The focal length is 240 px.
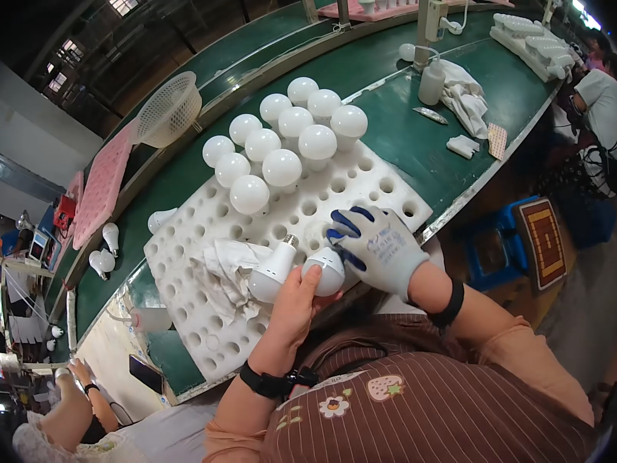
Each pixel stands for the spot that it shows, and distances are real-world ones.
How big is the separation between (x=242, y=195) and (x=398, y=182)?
278 mm

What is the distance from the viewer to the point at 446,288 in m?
0.26

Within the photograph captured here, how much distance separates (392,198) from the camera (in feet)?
1.34

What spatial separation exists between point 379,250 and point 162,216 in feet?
1.75

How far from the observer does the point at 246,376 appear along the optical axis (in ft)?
0.92

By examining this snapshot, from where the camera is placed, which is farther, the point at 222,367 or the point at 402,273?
the point at 222,367

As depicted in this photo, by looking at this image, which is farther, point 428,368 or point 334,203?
point 334,203

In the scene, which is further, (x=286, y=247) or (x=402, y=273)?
(x=286, y=247)

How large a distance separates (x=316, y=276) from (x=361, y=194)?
0.609ft

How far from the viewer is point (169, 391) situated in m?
0.46

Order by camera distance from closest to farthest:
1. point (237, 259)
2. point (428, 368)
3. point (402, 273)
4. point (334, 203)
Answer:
point (428, 368)
point (402, 273)
point (237, 259)
point (334, 203)

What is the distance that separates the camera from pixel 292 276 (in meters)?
0.35

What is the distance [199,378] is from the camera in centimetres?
46.0

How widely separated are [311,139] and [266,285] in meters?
0.25

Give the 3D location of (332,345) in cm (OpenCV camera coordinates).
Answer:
(4.0, 19.4, 37.2)

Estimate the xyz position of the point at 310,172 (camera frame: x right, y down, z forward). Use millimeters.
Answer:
(5, -114, 449)

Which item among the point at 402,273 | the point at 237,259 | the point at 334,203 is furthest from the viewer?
the point at 334,203

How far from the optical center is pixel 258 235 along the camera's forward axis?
0.44 metres

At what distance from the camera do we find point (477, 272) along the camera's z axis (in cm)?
90.6

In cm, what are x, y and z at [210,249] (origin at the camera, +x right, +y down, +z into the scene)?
(-16.5, 2.9, 37.4)

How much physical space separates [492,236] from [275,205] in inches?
40.23

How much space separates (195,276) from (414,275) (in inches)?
15.32

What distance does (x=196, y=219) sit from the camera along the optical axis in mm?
477
